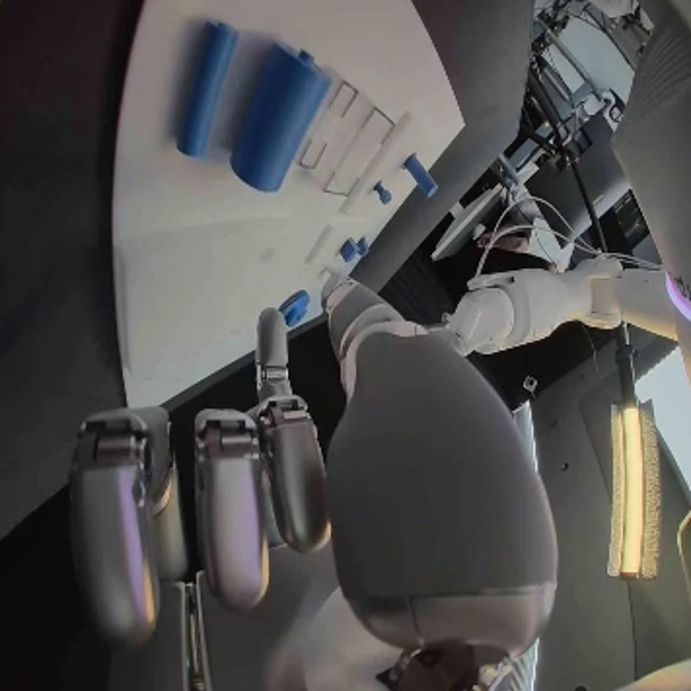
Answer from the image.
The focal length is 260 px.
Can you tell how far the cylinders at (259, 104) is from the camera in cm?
11

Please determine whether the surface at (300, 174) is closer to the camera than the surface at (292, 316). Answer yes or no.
yes

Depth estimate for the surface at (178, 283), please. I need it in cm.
17

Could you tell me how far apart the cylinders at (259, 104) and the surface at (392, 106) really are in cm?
14

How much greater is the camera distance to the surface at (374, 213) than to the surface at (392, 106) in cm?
15

